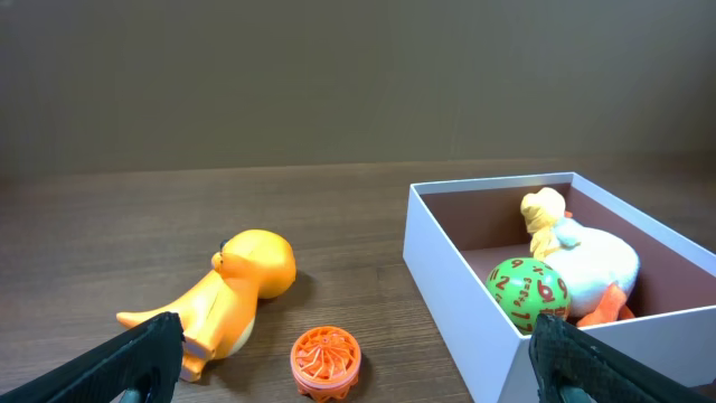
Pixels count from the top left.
**Question:** What advance is still needed to bring the fingertips level with the box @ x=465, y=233?
A) 121 mm
B) 278 mm
C) 422 mm
D) 184 mm
**Answer:** B

**Question:** Is the green ball positioned less than 400 mm from the arm's fingertips?
A) No
B) Yes
**Answer:** B

**Question:** Along the approach direction, how far is the white duck past the fingertips?
A) 362 mm
B) 1397 mm
C) 711 mm
D) 184 mm
**Answer:** D

**Question:** Test item: indicate whether the white duck is located left or right of the gripper.
A) right
B) left
**Answer:** A

